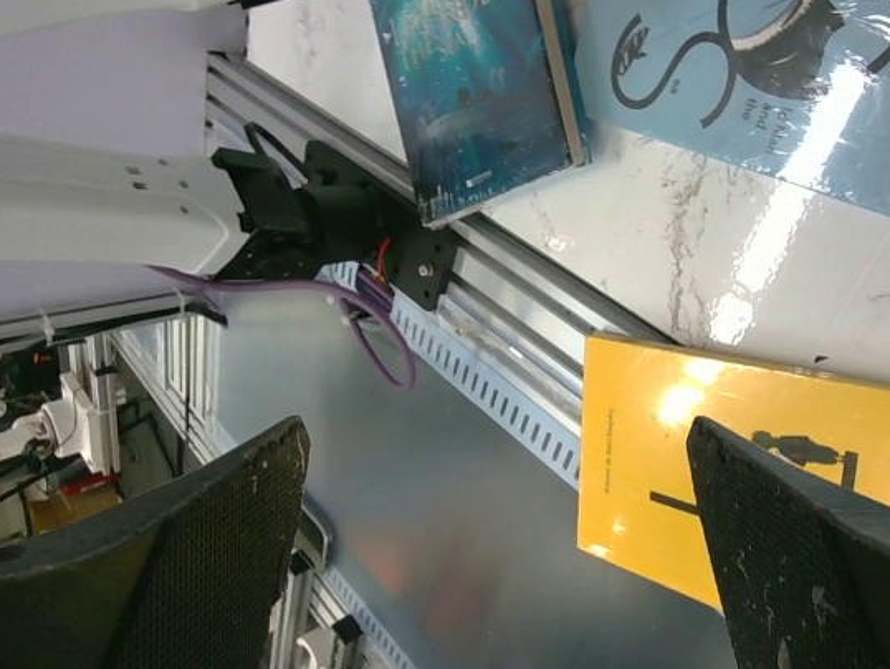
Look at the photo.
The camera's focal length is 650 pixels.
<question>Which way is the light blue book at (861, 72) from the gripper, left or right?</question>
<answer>right</answer>
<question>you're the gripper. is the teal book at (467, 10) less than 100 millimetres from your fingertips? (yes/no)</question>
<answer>No</answer>
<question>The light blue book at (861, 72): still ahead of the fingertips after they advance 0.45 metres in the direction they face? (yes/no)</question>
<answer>No</answer>
